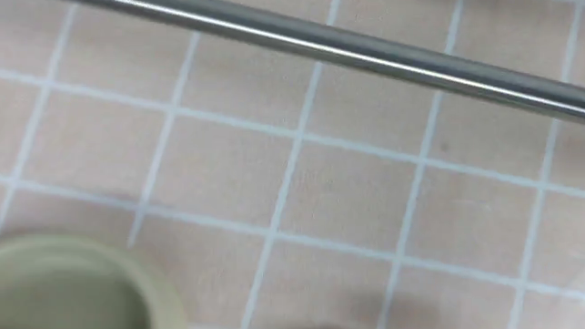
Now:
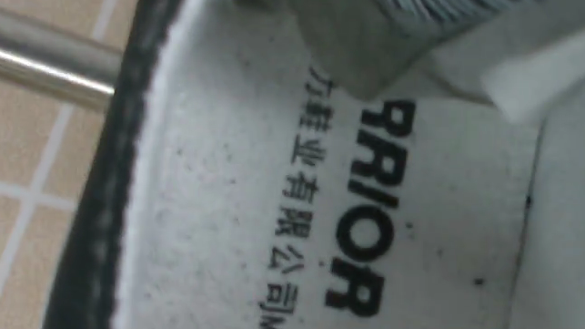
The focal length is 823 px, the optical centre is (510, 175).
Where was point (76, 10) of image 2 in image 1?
[547, 69]
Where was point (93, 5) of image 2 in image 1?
[556, 64]
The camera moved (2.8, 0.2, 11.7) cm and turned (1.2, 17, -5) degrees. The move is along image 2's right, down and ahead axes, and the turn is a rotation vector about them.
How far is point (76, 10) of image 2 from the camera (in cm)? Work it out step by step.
Match in image 1: (547, 69)
Lens distortion: small
Without the rotation = (547, 69) rotated by (-1.2, -17, 5) degrees = (308, 76)
Parallax in x = 308 - 76 = 232 px
Pixels from centre = 308 - 510 = -202 px
Depth = (focal length * move right - pixels from centre * move ahead) / parallax = (823 * 2.8 - (-202) * 11.7) / 232 = (2304.4 - (-2363.4)) / 232 = 4667.8 / 232 = 20.1 cm
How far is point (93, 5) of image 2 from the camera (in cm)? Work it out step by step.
Match in image 1: (556, 64)
Lens distortion: small
Without the rotation = (556, 64) rotated by (-1.2, -17, 5) degrees = (318, 73)
Parallax in x = 318 - 93 = 225 px
Pixels from centre = 318 - 510 = -192 px
Depth = (focal length * move right - pixels from centre * move ahead) / parallax = (823 * 2.8 - (-192) * 11.7) / 225 = (2304.4 - (-2246.4)) / 225 = 4550.8 / 225 = 20.2 cm
